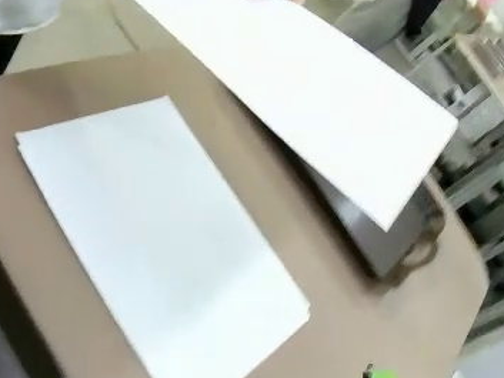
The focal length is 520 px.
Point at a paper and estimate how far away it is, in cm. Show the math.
Pixel: (203, 300)
Endpoints: (81, 119), (250, 371)
Size in pixels = sqrt((250 - 81)**2 + (371 - 119)**2) = 303 px
Actual size ~ 31.0 cm
Distance = focal length * actual size / size in pixels = 520 * 31.0 / 303 = 53.2 cm
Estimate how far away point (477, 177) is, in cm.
201.7
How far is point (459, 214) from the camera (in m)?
2.461
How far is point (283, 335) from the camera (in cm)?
53.9
